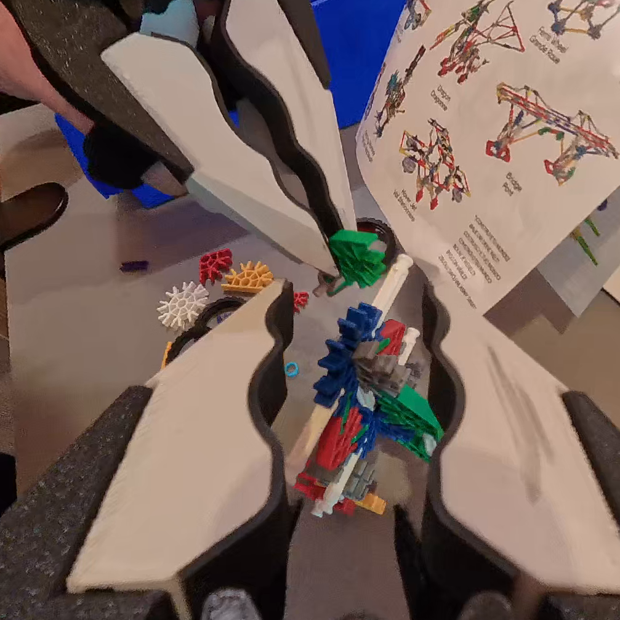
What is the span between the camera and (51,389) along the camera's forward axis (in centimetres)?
36.4

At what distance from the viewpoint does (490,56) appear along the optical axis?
0.659ft

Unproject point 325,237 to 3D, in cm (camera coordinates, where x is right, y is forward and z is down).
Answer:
(0.7, 18.7, -2.6)

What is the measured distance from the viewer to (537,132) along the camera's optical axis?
17.9cm

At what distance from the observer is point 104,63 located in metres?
0.159

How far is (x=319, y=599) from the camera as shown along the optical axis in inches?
9.17

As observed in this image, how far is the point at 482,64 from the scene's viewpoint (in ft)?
0.666

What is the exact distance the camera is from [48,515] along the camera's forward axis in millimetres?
72

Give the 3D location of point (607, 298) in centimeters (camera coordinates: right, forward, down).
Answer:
(17.2, 26.8, -0.5)

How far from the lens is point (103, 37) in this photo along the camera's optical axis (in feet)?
0.523

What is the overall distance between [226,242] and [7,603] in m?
0.343

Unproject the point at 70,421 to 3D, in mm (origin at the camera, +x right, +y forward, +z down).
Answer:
(-155, 343, 76)

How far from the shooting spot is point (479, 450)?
77 millimetres
